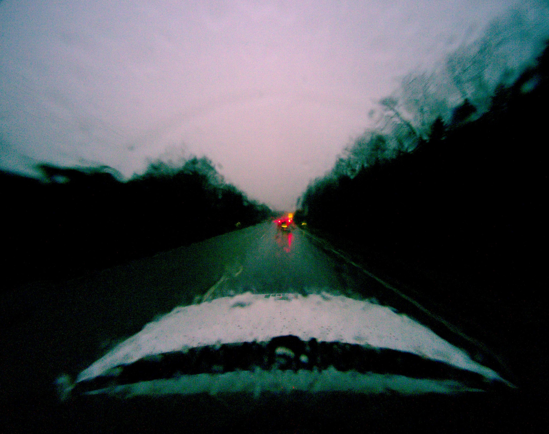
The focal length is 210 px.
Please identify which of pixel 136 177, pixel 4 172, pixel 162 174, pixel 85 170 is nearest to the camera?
pixel 4 172

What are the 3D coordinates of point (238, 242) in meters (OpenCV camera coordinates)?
(-2.46, 1.59, 12.57)

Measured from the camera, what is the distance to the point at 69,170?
44.8 ft

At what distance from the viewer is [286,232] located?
75.9ft

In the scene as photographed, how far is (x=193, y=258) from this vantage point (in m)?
7.80

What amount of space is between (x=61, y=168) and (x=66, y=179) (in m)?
1.51

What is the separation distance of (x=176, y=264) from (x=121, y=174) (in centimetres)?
1189

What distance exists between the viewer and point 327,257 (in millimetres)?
7611

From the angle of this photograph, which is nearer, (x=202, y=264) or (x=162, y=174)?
(x=202, y=264)

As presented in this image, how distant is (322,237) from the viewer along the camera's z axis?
49.1ft

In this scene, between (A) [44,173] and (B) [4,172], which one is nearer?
(B) [4,172]

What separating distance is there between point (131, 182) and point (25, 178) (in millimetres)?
6216

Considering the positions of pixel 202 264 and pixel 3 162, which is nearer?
pixel 202 264

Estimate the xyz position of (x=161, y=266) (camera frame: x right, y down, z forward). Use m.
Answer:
(-3.73, 1.61, 6.57)

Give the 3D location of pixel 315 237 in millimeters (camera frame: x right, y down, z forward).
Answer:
(2674, 1573, 14895)

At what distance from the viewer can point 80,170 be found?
14062 mm

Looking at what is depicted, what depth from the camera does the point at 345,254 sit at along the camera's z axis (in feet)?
27.2

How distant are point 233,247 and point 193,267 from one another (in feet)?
13.7

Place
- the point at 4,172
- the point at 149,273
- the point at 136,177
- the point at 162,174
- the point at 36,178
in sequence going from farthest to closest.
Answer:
the point at 162,174 > the point at 136,177 > the point at 36,178 > the point at 4,172 > the point at 149,273

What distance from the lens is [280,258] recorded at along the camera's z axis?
297 inches

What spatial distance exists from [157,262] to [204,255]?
1646mm

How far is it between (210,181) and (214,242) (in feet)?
68.0

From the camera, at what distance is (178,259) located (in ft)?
25.6
